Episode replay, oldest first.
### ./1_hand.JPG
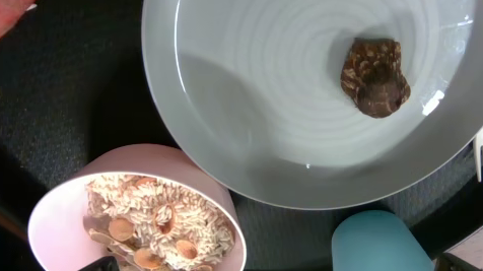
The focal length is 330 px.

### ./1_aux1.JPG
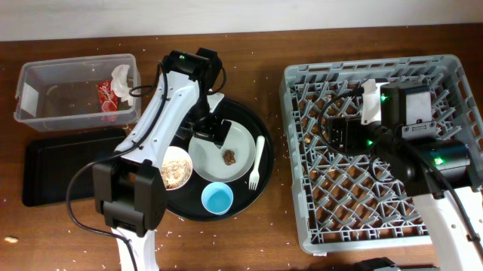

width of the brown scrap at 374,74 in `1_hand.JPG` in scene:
3.0 cm
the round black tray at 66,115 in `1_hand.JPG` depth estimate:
18.6 cm
